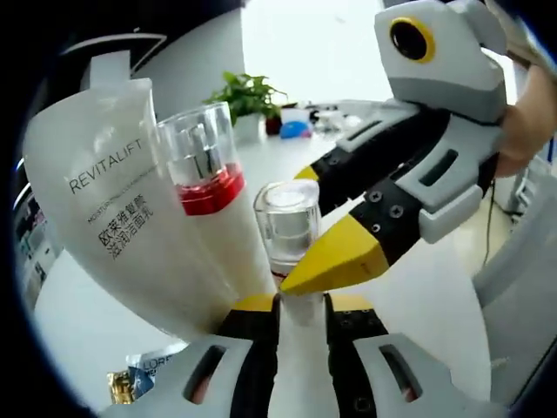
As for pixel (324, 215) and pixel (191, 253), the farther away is pixel (324, 215).
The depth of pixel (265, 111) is 29.8 inches.
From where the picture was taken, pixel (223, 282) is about 3.4 inches away.
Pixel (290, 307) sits 4.3 inches from the camera.
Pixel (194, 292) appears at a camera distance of 2.4 inches.
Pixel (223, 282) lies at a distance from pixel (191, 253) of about 1.2 inches.
